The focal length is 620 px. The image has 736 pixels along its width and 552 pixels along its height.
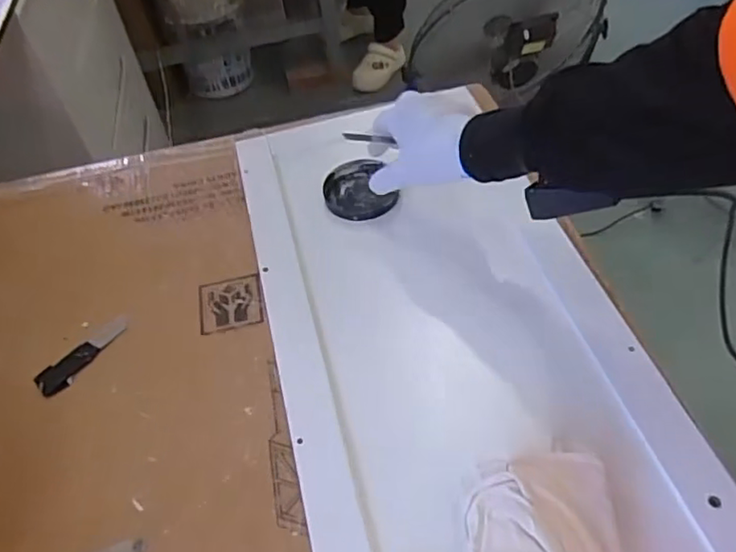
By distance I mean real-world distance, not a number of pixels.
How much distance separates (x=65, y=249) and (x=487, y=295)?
1.441ft

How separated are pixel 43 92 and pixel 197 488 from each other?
0.908 m

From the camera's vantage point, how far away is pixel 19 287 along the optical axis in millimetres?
618

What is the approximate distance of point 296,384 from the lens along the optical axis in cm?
52.6

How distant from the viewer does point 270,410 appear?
1.714ft

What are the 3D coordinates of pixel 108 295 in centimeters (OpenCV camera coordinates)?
(-26.1, 2.0, 61.2)

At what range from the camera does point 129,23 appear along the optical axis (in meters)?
1.769

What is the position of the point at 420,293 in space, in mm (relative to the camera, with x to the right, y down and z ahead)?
(49, 16, 584)

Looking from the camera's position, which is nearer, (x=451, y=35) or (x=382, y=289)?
(x=382, y=289)

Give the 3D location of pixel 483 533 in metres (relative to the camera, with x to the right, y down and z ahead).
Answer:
(0.073, 0.163, 0.394)

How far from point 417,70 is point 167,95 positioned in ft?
2.851

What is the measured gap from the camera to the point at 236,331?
1.897 ft

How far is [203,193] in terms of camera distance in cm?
71.0

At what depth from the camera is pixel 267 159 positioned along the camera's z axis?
2.338 ft

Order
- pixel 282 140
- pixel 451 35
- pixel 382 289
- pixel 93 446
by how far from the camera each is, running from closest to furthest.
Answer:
pixel 93 446, pixel 382 289, pixel 282 140, pixel 451 35

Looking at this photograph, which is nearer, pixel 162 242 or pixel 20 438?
pixel 20 438

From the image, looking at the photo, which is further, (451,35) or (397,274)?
(451,35)

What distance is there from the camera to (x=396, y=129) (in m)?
0.583

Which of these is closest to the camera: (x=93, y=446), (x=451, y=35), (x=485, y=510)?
(x=485, y=510)

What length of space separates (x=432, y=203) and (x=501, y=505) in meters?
0.320

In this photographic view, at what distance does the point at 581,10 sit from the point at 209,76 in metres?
1.168

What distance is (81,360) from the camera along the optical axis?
564 millimetres

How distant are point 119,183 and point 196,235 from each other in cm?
13.7
